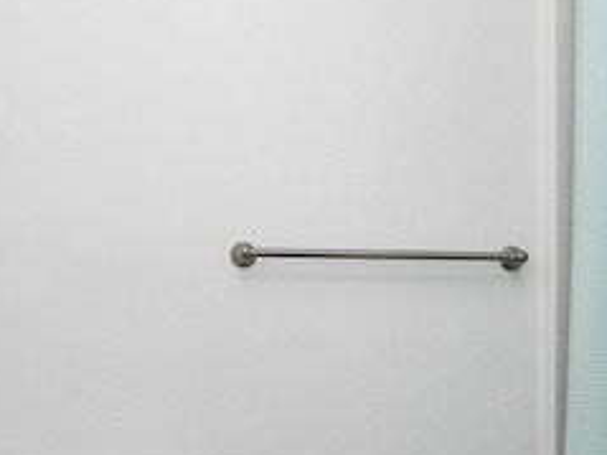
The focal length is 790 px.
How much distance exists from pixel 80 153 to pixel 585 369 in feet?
3.42

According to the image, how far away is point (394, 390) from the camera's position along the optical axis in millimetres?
1600

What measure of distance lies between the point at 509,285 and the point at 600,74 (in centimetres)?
45

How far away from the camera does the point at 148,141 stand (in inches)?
62.9

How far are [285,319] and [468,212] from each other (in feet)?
1.46

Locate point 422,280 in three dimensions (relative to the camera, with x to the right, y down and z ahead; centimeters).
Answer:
(25, 12, 164)

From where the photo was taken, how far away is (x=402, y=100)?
1680mm

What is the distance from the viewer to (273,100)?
64.6 inches

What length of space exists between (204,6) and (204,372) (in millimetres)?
729

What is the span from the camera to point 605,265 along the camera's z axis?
1382 mm

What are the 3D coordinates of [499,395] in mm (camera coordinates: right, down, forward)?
(410, 354, 1631)

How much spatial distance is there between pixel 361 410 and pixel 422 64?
28.5 inches

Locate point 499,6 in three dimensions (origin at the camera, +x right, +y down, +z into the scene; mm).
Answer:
(405, -449, 1737)

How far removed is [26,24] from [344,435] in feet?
3.37

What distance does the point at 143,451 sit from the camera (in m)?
1.51

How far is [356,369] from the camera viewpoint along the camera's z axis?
160 centimetres

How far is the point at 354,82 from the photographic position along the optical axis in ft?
5.48

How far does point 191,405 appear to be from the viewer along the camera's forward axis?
60.6 inches
